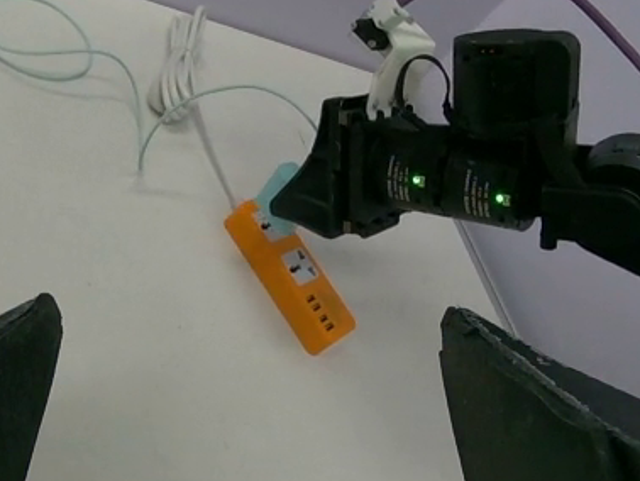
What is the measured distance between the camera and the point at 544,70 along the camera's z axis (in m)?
0.378

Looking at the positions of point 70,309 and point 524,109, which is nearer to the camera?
point 524,109

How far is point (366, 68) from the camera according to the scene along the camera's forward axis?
3.292 ft

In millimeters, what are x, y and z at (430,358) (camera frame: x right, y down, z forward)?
(121, 130, 740)

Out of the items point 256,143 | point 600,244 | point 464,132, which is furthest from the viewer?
point 256,143

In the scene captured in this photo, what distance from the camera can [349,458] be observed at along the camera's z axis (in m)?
0.591

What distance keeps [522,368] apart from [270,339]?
509 mm

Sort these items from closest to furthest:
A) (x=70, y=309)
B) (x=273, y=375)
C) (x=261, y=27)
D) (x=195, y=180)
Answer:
1. (x=70, y=309)
2. (x=273, y=375)
3. (x=195, y=180)
4. (x=261, y=27)

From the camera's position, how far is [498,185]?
0.409 m

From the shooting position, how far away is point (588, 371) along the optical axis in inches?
33.95

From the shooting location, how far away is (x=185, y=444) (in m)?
0.495

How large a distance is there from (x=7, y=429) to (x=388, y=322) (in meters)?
0.624

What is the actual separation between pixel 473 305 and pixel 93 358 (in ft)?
1.687

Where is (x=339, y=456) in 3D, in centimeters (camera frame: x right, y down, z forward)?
(1.7, 19.0, 58.5)

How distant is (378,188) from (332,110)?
6.3 cm

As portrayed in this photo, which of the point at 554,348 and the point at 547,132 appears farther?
the point at 554,348

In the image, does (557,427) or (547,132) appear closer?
(557,427)

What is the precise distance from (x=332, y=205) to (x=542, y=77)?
0.542 feet

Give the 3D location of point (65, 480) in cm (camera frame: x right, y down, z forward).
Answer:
(-16.8, 15.8, 42.5)

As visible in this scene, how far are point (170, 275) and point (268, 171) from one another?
20.6 centimetres

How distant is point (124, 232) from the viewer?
56.2cm

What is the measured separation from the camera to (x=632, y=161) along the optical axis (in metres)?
0.375

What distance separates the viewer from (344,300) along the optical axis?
70.0 cm
